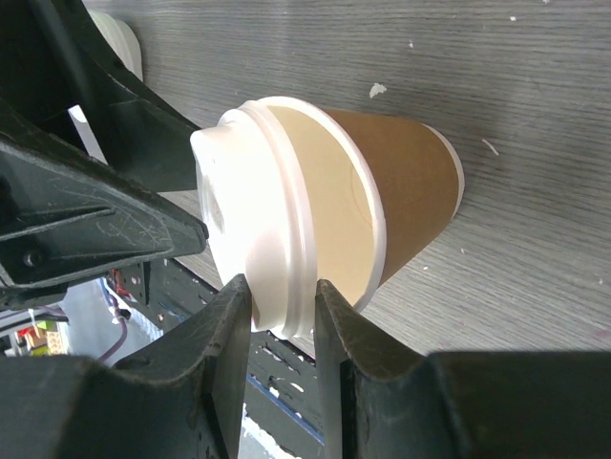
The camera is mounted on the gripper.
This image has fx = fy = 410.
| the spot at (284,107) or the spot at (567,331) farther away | the spot at (567,331) |
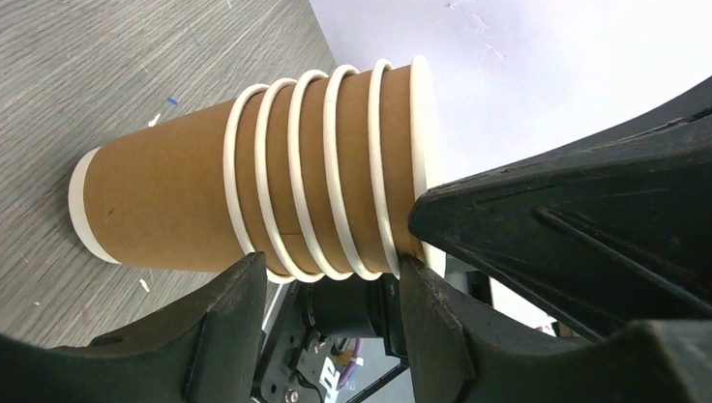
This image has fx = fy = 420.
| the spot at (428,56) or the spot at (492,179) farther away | the spot at (428,56) |
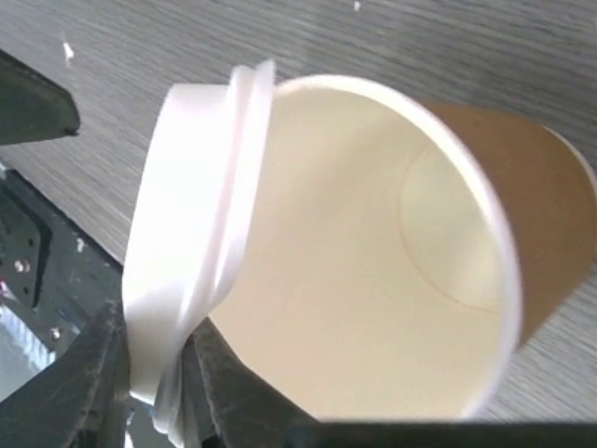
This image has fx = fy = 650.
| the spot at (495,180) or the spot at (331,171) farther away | the spot at (331,171) |
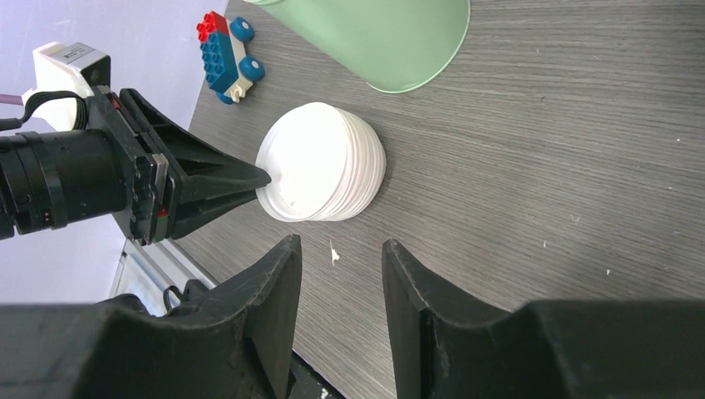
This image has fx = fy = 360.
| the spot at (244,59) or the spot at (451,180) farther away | the spot at (244,59) |
